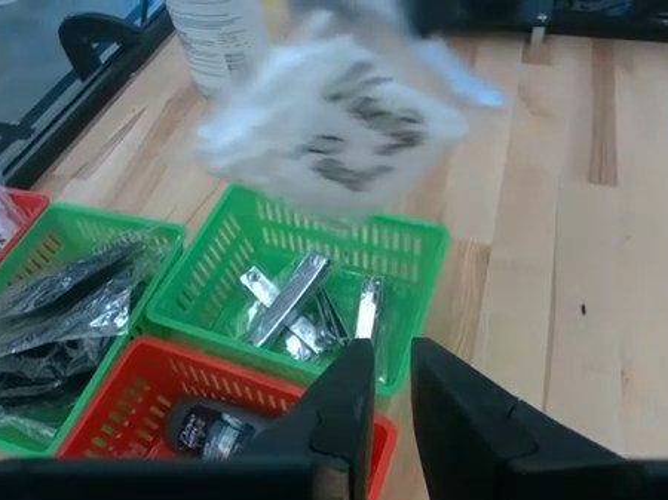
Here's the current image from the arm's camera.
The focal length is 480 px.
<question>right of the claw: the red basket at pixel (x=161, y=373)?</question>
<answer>No.</answer>
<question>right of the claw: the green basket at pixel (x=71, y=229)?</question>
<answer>No.</answer>
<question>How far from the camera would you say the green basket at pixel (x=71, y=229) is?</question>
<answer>33.8 centimetres.</answer>
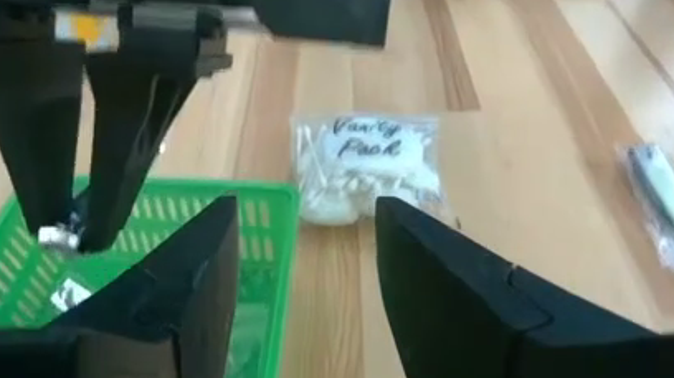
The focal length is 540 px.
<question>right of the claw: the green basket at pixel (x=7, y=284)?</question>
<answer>No.</answer>
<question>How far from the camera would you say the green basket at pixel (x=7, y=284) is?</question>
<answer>26.6 centimetres.</answer>
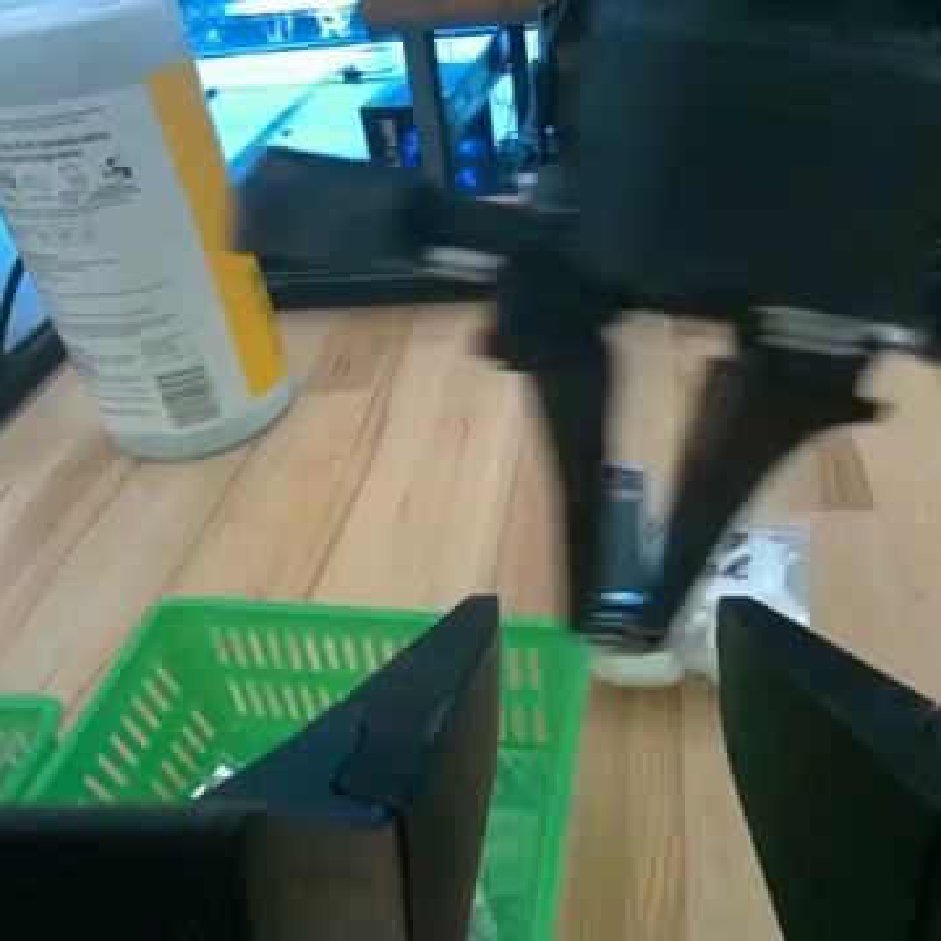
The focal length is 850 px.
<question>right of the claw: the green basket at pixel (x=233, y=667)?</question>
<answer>No.</answer>
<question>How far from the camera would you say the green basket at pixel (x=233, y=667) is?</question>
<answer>29.9 centimetres.</answer>
